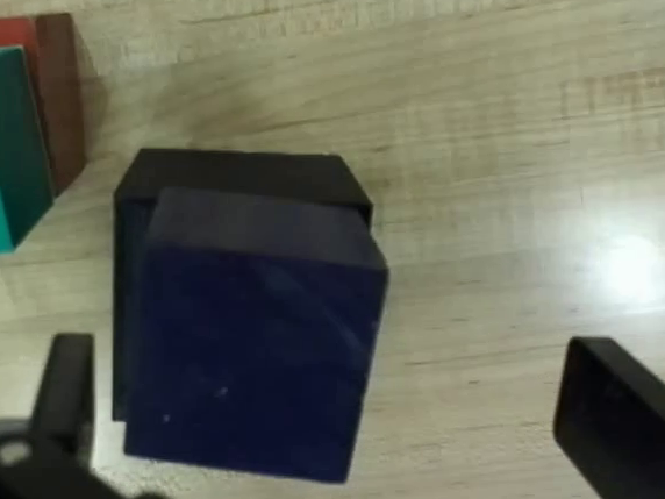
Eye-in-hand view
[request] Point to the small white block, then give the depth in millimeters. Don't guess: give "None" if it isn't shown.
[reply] None
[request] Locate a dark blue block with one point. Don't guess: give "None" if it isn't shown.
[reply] (255, 366)
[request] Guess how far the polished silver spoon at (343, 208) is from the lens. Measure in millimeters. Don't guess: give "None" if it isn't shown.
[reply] None
